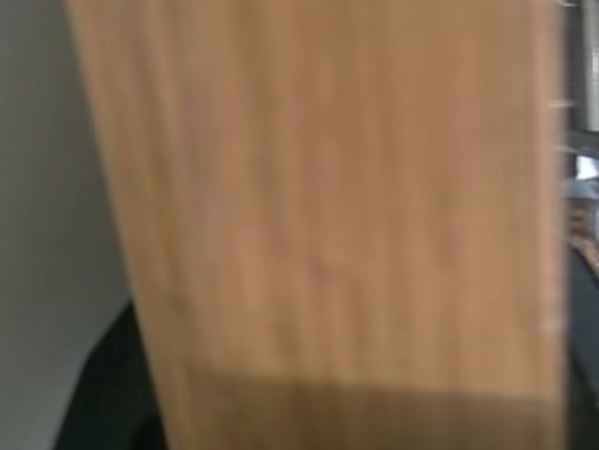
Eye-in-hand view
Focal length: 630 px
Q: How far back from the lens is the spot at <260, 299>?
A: 58 mm
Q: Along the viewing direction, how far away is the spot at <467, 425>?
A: 59 mm
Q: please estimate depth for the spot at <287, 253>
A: 56 mm
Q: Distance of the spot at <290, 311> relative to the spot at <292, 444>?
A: 14 mm
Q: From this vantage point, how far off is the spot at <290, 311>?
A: 58 mm
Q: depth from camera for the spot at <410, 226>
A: 55 mm
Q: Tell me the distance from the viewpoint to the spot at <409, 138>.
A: 53 mm
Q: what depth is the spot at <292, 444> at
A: 61 mm
